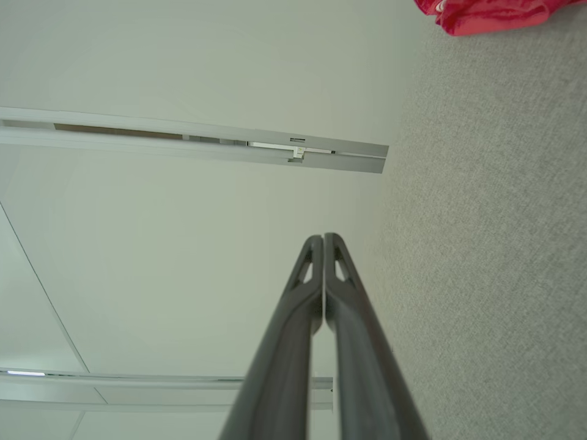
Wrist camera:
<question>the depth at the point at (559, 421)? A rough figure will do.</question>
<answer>about 13 cm</answer>
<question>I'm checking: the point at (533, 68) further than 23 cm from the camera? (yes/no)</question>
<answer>no</answer>
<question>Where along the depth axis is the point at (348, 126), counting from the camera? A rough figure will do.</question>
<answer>about 70 cm</answer>
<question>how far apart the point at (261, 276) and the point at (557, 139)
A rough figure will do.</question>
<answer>about 88 cm</answer>
